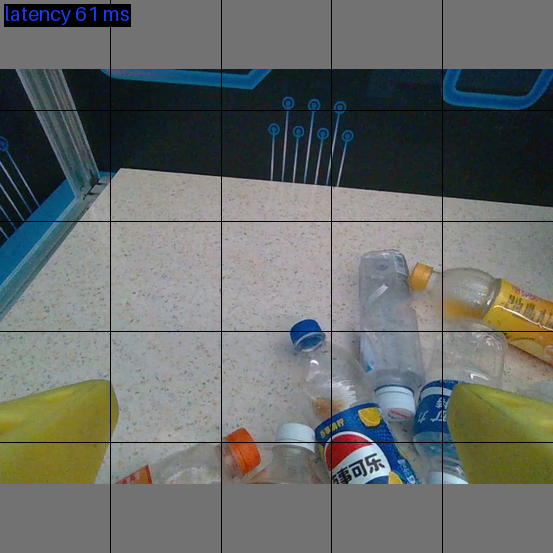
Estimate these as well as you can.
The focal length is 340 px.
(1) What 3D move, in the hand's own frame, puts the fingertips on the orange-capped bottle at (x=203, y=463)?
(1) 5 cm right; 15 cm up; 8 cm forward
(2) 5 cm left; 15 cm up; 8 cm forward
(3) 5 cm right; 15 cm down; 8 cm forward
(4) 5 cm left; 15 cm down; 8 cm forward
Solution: 4
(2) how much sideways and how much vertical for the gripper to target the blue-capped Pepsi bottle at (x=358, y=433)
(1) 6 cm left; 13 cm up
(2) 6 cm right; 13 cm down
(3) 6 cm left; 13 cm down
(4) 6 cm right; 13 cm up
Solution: 2
